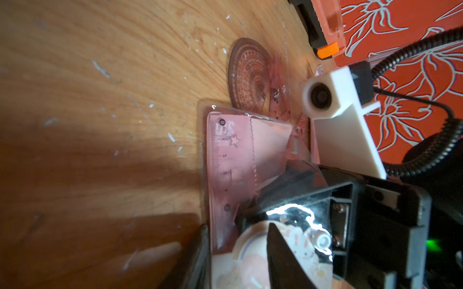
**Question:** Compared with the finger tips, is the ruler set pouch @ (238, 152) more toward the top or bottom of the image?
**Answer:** top

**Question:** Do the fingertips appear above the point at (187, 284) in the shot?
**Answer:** yes

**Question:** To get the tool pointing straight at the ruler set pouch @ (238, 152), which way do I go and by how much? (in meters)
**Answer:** right 0.004 m / up 0.027 m

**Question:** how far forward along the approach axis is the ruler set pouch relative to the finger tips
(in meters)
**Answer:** 0.041 m

